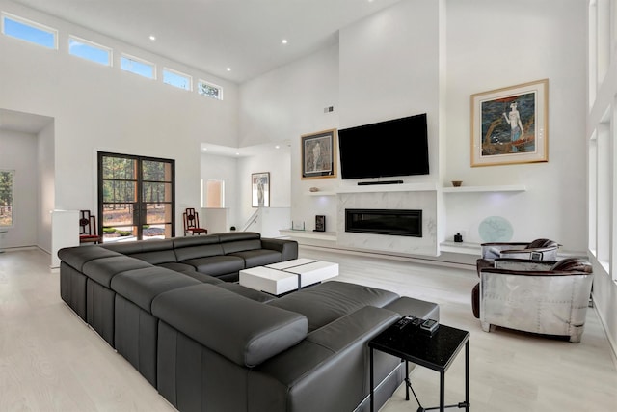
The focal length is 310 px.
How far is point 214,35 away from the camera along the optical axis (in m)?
6.97

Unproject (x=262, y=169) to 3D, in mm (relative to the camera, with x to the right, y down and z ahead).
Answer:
(-1690, -1352, 11344)

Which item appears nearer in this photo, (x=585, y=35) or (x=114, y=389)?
(x=114, y=389)

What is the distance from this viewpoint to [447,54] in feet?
18.4

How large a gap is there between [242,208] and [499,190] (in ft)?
30.1

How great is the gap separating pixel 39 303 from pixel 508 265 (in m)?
5.34

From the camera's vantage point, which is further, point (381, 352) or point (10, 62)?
point (10, 62)

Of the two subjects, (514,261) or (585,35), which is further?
(585,35)

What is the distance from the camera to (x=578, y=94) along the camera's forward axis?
175 inches

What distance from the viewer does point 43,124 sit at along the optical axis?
271 inches

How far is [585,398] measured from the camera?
1900mm

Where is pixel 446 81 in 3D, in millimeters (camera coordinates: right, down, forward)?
(2533, -2277, 5629)

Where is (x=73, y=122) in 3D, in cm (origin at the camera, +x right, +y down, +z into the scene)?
(-504, -180, 661)

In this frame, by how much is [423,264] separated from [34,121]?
8571 millimetres

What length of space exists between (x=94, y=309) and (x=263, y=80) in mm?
7882

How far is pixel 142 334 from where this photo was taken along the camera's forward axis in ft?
6.50

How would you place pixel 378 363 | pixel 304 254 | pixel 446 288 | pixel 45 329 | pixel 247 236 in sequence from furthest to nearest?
pixel 304 254 > pixel 247 236 > pixel 446 288 > pixel 45 329 > pixel 378 363

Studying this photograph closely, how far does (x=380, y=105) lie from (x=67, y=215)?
241 inches

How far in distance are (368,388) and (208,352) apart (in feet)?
2.78

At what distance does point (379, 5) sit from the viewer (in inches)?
231

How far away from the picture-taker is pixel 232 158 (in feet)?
39.6

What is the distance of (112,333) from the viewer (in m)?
2.39

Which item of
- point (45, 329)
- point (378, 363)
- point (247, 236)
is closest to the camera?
point (378, 363)
